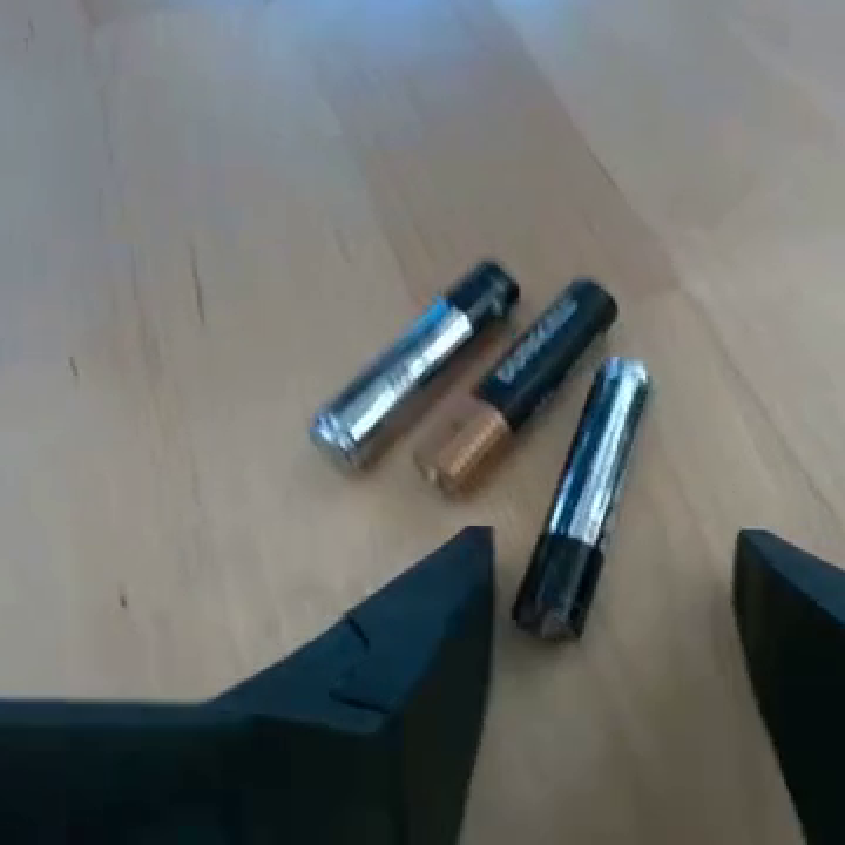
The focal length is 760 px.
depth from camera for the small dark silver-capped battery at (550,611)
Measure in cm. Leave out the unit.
10.2

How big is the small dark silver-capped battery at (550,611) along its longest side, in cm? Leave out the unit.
4.5

